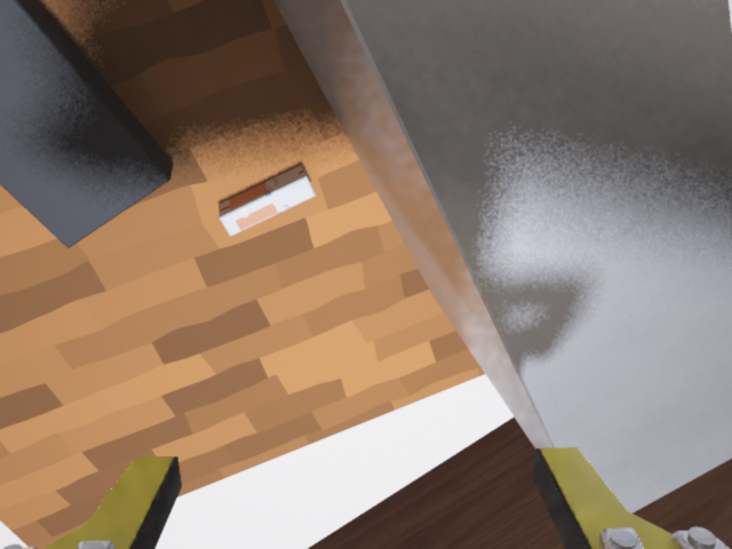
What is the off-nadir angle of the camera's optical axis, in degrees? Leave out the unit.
32

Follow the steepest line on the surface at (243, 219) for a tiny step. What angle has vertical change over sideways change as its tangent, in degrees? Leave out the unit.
0

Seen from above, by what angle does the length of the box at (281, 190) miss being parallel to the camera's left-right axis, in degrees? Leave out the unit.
22

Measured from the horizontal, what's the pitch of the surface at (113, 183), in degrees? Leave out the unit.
0

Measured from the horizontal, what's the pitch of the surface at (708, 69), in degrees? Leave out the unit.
0

